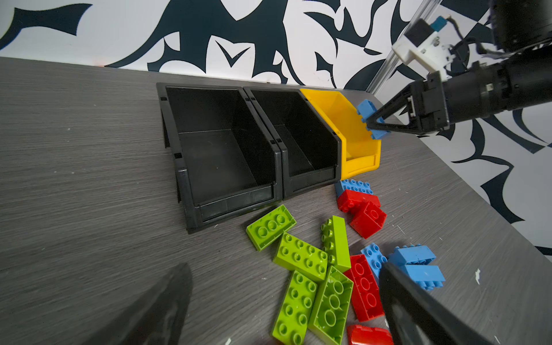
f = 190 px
One statement says the stray blue brick at (407, 255) is right of the image centre; another says it is left. Which should be rejected, the first or the second? The second
If the blue lego at (376, 259) swapped spots with whatever lies at the centre of the frame, would the blue lego at (376, 259) head right or left? Left
To look directly at the yellow bin at (361, 149), should a person facing the camera head-on turn right or left? Left
